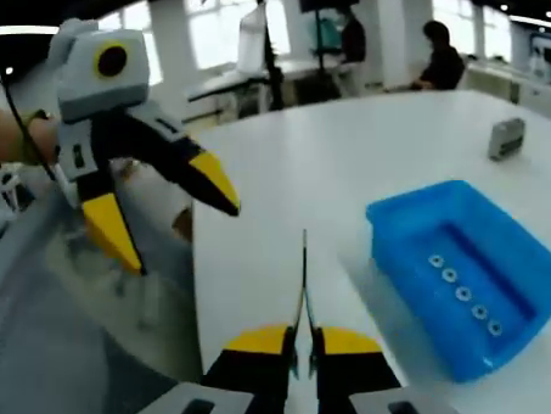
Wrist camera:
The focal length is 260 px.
Distance of the spot at pixel [388, 171] from the lens? Reply in plain English. Looks like 359 millimeters.
Quick one: how much further out is the spot at pixel [354, 277] than the spot at pixel [429, 296]? Reply in plain English. The spot at pixel [354, 277] is 79 millimeters farther back.
Along the viewing direction, how far away is the spot at pixel [456, 102]? Reply in plain English. Around 649 millimeters.
Along the viewing direction, how far away is the spot at pixel [495, 273]? Reply in plain English. I'd say 168 millimeters.
How far does the camera sit from the spot at pixel [358, 339]? Reply in plain English. It's 87 millimeters away.
Distance of the spot at pixel [428, 257] from the lens? Reply in plain English. That's 211 millimeters.
